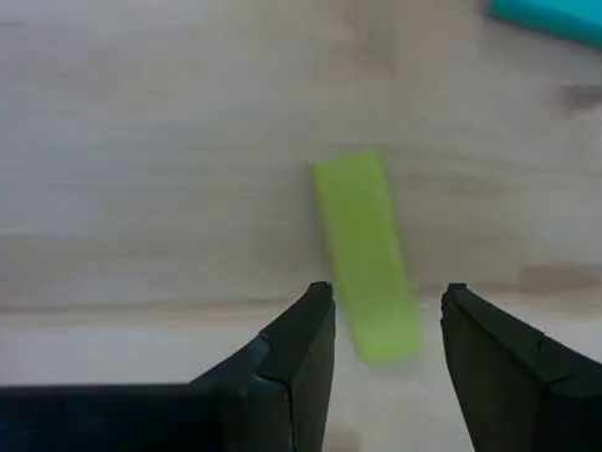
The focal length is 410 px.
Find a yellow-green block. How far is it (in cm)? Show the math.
Location: (375, 296)
Opposite edges: (342, 153), (390, 360)
Size in pixels = √((390 − 342)² + (360 − 153)²) = 212 px
Physical size ≈ 7.8 cm
Depth = focal length × physical size / size in pixels = 410 × 7.8 / 212 = 15.1 cm
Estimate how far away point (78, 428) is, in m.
0.04
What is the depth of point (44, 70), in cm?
14.7
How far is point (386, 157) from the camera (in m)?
0.15
